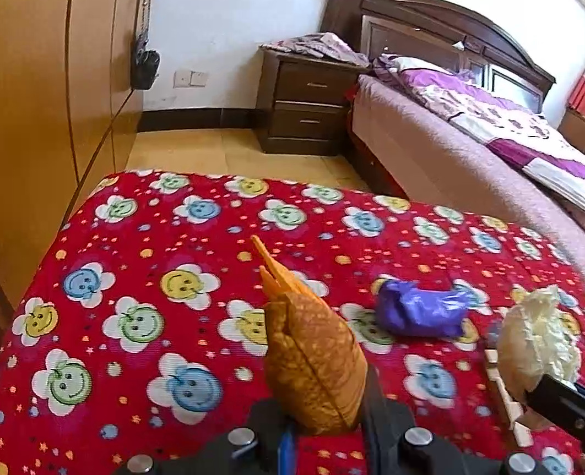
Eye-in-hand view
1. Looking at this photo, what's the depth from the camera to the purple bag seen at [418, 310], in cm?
It's roughly 19.6 cm from the lens.
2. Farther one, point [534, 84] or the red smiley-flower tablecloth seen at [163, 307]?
That's point [534, 84].
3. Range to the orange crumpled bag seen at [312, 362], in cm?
That's 7.4 cm.
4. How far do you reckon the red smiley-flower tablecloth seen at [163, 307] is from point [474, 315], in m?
Looks like 0.228 m.
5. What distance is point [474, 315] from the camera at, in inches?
Roughly 9.2 in from the viewpoint.
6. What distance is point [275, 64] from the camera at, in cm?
It's roughly 142.8 cm from the lens.
